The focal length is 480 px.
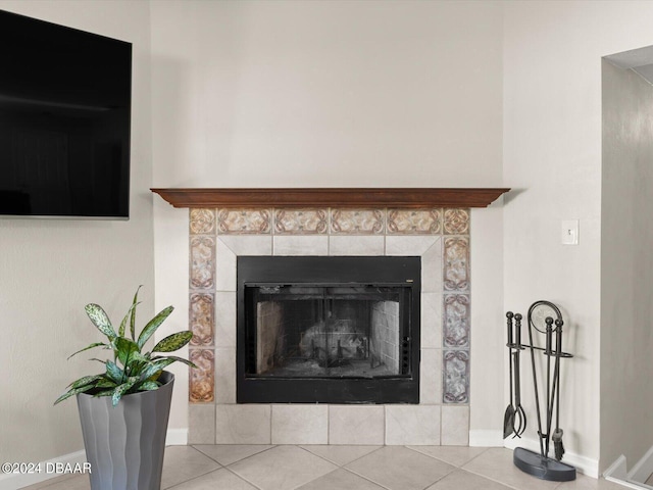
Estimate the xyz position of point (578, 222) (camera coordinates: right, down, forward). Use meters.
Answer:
(1.14, -0.10, 2.19)

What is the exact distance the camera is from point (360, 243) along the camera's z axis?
243 centimetres

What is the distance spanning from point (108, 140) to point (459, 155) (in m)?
1.67

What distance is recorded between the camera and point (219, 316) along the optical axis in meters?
2.46

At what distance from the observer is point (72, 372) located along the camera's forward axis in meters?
2.23

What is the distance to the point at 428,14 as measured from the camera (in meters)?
2.43

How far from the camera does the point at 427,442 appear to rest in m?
2.46

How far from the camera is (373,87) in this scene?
95.8 inches

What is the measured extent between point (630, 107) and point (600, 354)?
1207 mm

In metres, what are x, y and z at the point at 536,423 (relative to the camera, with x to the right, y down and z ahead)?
(1.03, 0.87, 2.37)

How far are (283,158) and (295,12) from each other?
2.42ft

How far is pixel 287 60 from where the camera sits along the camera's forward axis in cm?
243

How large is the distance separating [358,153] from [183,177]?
35.3 inches

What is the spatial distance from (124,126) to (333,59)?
1056 mm

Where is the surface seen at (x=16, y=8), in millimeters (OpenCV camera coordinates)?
(-1307, -997, 2039)

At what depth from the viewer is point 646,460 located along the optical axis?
2.56 meters

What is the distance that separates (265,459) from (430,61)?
6.92 ft

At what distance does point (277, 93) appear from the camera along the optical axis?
2.44 metres
